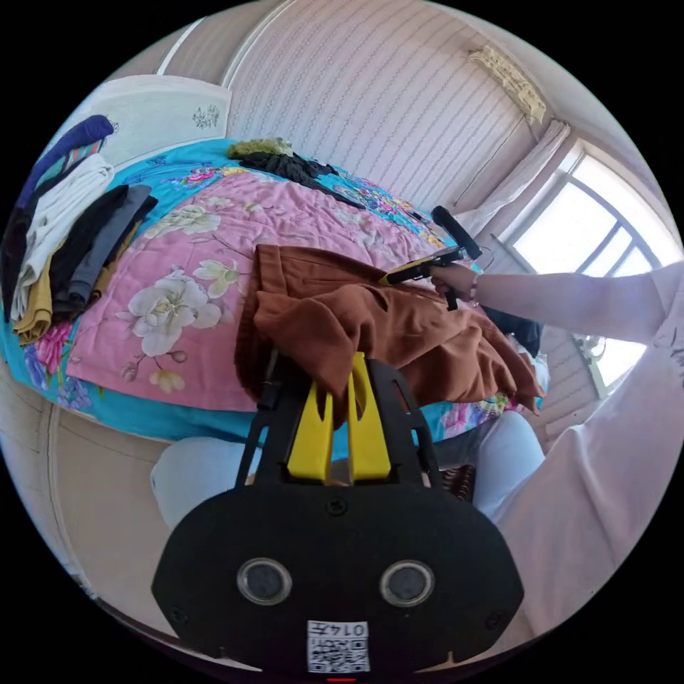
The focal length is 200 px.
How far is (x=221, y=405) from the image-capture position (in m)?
0.25

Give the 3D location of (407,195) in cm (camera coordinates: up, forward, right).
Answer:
(183.8, 194.7, 74.3)

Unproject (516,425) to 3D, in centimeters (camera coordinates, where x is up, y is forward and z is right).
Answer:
(-24.5, 46.9, 53.9)

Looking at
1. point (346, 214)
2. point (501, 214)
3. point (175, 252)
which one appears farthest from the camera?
point (501, 214)

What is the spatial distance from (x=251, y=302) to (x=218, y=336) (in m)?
0.08

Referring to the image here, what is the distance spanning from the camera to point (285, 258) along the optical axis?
366 millimetres

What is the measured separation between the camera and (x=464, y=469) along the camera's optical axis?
43.8 centimetres

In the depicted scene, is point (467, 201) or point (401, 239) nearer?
point (401, 239)

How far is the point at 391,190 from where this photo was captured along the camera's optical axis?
1895 millimetres

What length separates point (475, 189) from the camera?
1768mm

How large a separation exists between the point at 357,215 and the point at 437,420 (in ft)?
2.77

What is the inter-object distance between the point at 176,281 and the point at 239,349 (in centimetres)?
17.7

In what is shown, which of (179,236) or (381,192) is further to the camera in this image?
(381,192)

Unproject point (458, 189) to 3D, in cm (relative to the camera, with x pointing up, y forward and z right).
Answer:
(198.8, 180.4, 140.4)

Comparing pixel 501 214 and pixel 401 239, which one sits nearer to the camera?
pixel 401 239

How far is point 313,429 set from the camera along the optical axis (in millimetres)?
75

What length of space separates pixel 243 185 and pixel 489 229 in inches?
111.97

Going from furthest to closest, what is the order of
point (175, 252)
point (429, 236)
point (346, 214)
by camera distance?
point (429, 236)
point (346, 214)
point (175, 252)

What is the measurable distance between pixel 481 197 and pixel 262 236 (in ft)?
9.83

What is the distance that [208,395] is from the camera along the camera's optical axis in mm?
240

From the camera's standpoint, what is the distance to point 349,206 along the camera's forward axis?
82.1cm

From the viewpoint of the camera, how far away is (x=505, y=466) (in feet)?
1.16

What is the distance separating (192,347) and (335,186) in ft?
4.22
